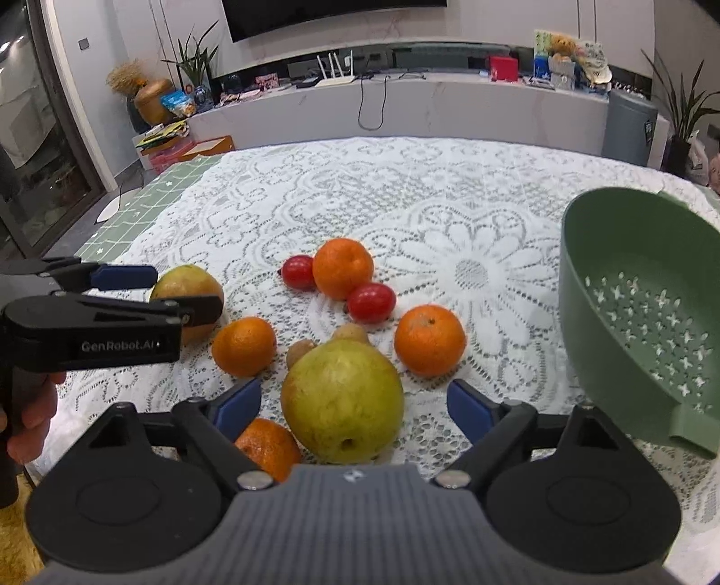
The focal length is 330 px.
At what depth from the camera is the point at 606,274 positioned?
0.743 feet

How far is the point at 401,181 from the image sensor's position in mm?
394

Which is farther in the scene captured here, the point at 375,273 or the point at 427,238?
the point at 427,238

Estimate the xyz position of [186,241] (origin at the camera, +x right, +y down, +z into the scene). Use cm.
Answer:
(-21.2, -7.8, 38.5)

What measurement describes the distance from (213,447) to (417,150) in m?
0.484

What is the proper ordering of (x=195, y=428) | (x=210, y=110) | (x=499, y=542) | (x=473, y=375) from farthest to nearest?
(x=210, y=110) > (x=473, y=375) > (x=195, y=428) > (x=499, y=542)

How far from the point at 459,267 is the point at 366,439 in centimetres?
17.6

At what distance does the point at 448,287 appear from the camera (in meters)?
0.261

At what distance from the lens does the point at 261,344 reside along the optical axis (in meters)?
0.215

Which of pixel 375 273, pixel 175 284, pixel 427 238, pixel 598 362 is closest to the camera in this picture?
pixel 598 362

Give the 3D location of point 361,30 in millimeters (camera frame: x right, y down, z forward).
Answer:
(38, -1468, 1383)

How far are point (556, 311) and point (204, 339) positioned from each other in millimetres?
284

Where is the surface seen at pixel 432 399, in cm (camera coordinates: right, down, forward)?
(4.8, 6.0, 20.0)

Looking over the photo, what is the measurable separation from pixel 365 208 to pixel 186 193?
33.3 centimetres

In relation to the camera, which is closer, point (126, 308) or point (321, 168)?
point (126, 308)

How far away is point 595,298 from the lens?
0.225 m

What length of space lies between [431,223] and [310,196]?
0.161 metres

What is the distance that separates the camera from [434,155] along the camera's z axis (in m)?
0.438

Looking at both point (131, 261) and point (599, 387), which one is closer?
point (599, 387)

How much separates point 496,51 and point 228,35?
158.0 cm

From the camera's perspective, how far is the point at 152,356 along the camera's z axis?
0.427ft

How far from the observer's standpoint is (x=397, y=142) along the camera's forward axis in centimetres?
48.9

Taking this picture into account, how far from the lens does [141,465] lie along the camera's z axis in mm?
51
